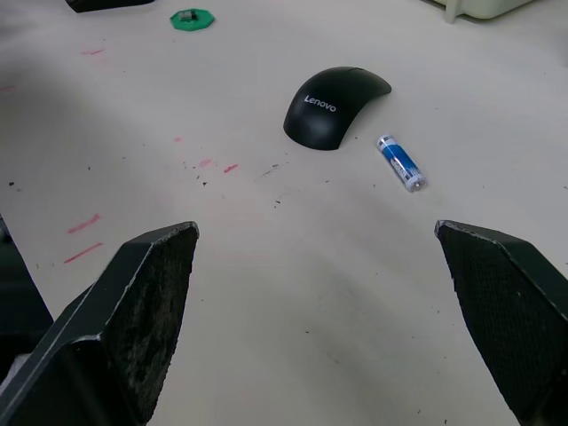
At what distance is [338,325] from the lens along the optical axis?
169 millimetres

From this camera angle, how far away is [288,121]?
0.263m

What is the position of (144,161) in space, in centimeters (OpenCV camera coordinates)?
(-9.9, -3.4, 24.7)

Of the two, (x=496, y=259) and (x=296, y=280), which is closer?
(x=496, y=259)

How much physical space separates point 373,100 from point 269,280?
0.187 meters

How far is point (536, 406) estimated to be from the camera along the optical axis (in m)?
0.063

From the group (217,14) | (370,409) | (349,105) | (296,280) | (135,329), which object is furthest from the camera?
(217,14)

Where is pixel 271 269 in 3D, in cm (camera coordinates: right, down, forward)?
(-0.7, 3.3, 19.0)

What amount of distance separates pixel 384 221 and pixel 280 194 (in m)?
0.068

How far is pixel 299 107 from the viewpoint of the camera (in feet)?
0.840

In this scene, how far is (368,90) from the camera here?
26.8cm

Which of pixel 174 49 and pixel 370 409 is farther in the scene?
pixel 174 49

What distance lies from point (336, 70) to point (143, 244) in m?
0.245

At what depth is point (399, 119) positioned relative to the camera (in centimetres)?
27.4

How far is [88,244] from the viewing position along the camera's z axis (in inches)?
8.06

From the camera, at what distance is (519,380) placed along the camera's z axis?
0.067m

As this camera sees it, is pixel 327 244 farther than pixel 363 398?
Yes

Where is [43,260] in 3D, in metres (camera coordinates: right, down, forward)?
(-0.139, 0.030, 0.199)

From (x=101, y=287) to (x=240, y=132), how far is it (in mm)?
218

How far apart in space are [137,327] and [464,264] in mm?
77

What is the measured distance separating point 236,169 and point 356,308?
12.5cm

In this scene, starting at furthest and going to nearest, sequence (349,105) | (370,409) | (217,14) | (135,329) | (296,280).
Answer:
(217,14) > (349,105) > (296,280) > (370,409) > (135,329)

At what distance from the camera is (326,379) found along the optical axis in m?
0.152
